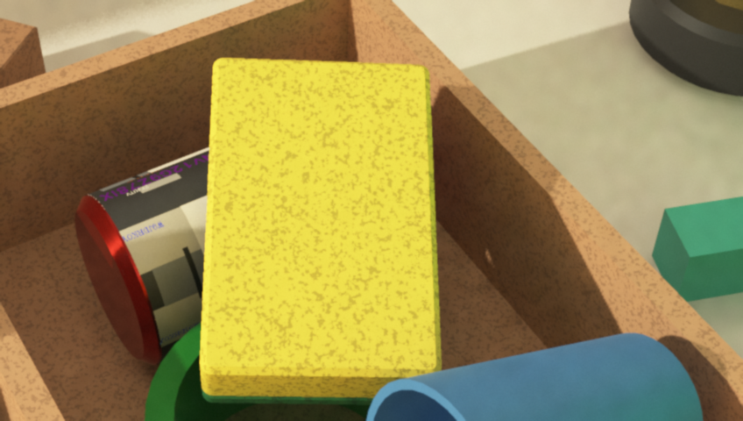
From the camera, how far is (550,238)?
47.7 cm

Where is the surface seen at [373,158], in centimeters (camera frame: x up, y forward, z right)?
(1.7, 44.0, 0.1)

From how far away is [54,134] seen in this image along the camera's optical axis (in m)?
0.510

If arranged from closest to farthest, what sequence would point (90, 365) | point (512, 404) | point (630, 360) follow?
point (512, 404), point (630, 360), point (90, 365)

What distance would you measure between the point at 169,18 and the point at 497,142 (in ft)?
0.730

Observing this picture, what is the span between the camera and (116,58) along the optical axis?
0.508 m

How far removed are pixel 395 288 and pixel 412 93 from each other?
7.2cm

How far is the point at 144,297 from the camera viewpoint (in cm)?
45.5

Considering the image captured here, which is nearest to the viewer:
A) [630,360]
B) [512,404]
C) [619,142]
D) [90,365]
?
[512,404]

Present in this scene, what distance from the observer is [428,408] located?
0.405 meters

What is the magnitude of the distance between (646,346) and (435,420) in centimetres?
6.8

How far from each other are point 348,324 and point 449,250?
13.7 cm

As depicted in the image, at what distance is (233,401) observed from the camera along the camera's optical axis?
426 mm

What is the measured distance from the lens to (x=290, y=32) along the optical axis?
0.542 m

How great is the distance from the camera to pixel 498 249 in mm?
515

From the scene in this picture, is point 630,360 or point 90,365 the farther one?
point 90,365

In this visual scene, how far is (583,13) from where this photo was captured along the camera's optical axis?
2.147 ft

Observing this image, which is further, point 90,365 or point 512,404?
point 90,365

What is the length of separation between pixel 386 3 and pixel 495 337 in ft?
0.457

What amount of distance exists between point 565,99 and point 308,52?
0.420 feet

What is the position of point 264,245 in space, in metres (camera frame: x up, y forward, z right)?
(-0.011, 0.422, -0.034)

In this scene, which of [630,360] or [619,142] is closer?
[630,360]

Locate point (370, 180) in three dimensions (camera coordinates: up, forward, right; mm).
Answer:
(10, 436, 0)
